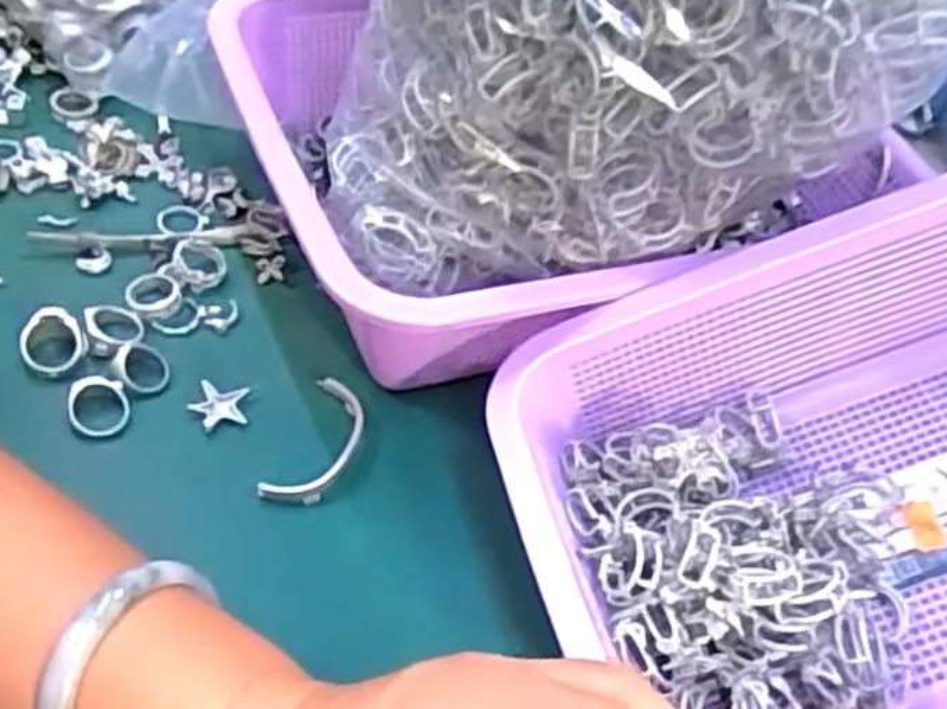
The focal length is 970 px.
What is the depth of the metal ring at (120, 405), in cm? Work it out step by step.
Edges: (67, 407), (130, 407)
Real span ≈ 2.6 cm
Span in pixels = 130 - 67 = 63 px
Distance from the camera = focal length × real span / span in pixels = 970 × 2.6 / 63 = 40.0 cm
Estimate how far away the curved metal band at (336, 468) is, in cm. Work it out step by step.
Edges: (346, 385), (277, 503)
Real span ≈ 5.5 cm
Span in pixels = √((346 - 277)² + (503 - 385)²) = 137 px
Distance from the camera = focal length × real span / span in pixels = 970 × 5.5 / 137 = 38.9 cm
